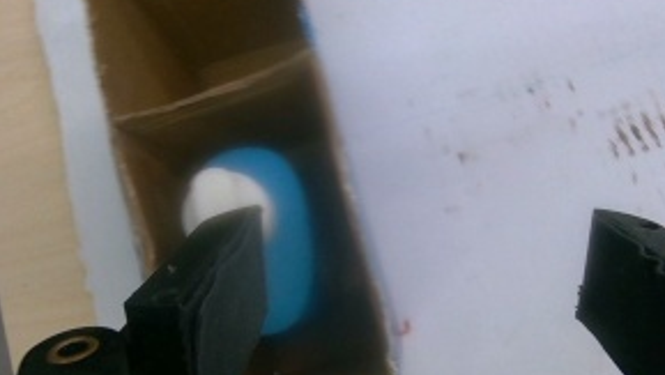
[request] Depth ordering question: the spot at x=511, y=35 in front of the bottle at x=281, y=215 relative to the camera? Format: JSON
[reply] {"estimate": false}
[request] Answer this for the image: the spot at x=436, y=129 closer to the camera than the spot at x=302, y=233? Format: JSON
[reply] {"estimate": false}
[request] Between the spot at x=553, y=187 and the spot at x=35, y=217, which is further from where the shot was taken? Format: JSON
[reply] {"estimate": "spot at x=35, y=217"}
